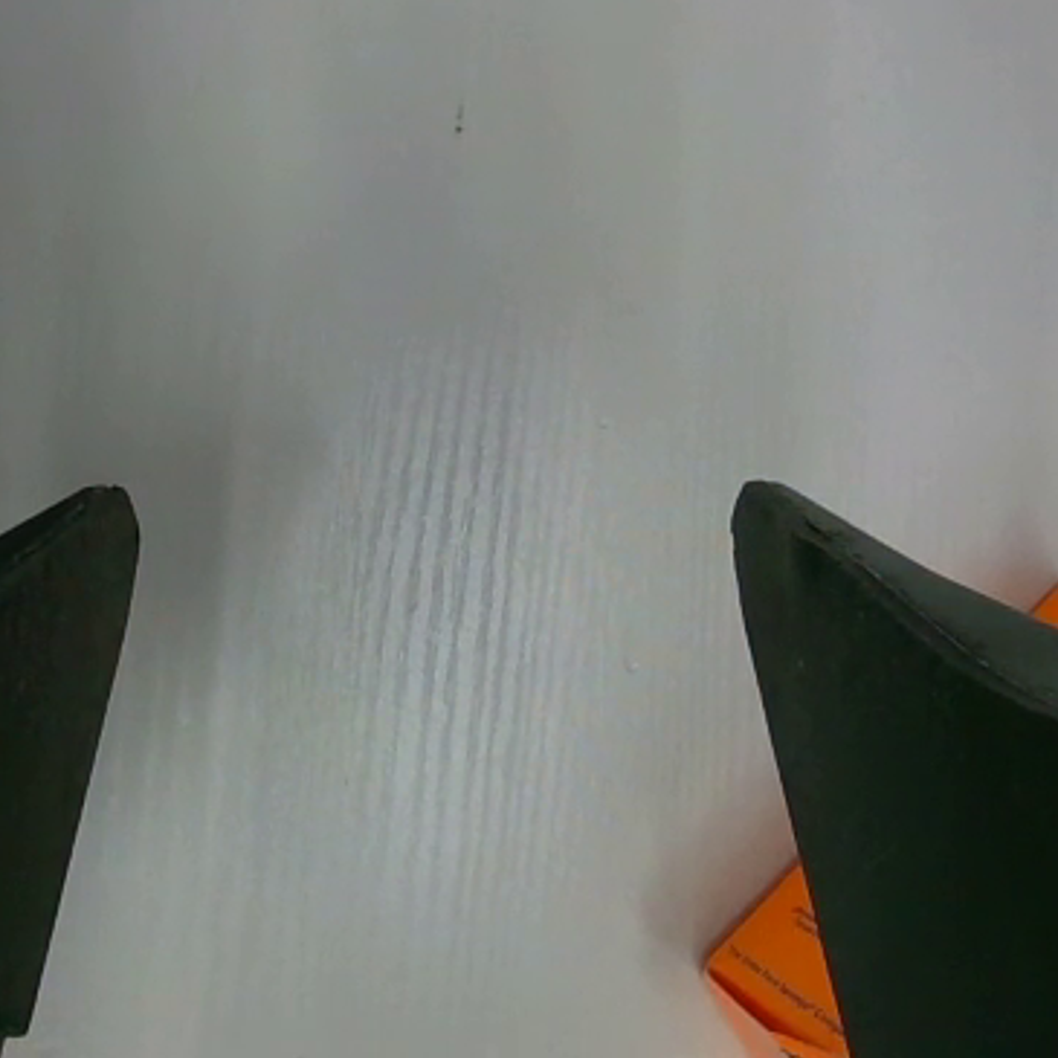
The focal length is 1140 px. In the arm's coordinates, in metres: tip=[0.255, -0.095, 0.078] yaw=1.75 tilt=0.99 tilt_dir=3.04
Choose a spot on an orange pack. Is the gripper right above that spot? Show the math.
Orange pack: at (766, 969)
Spot straight below the gripper: (301, 494)
Error right in the image ≈ 0.095 m
Error up in the image ≈ -0.098 m
Image right, in the arm's axes = (cos(yaw), sin(yaw)) = (cos(1.75), sin(1.75)) = (-0.178, 0.984)
Image up, in the arm's axes = (-sin(yaw), cos(yaw)) = (-0.984, -0.178)
Move = error right · image right + error up · image up = 0.095 · (-0.178, 0.984) + (-0.098) · (-0.984, -0.178) = (0.080, 0.111) m
Target = tip + move = (0.255, -0.095) + (0.080, 0.111) = (0.335, 0.016) m
Distance to move = √(0.080² + 0.111²) = 0.137 m
Lined up (within 0.02 m)? 0.137 ≥ 0.02, so no
